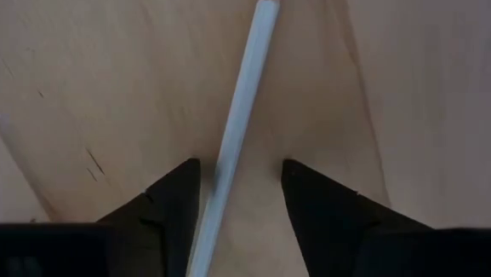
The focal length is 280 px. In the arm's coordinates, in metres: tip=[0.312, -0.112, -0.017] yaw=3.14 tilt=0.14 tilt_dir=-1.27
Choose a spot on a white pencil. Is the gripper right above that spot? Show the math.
White pencil: pixel (237, 124)
Where the gripper would land: (247, 174)
Offset right in the picture ≈ -0.004 m
Offset up in the picture ≈ 0.022 m
Picture right, in the arm's axes = (cos(yaw), sin(yaw)) = (cos(3.14), sin(3.14)) = (-1.000, 0.002)
Picture up, in the arm's axes = (-sin(yaw), cos(yaw)) = (-0.002, -1.000)
Move = offset right × picture right + offset up × picture up = -0.004 × (-1.000, 0.002) + 0.022 × (-0.002, -1.000) = (0.004, -0.022) m
New position = tip + move = (0.312, -0.112) + (0.004, -0.022) = (0.316, -0.134) m
Distance to move = √(0.004² + (-0.022)²) = 0.022 m
Lined up (within 0.02 m)? 0.022 ≥ 0.02, so no
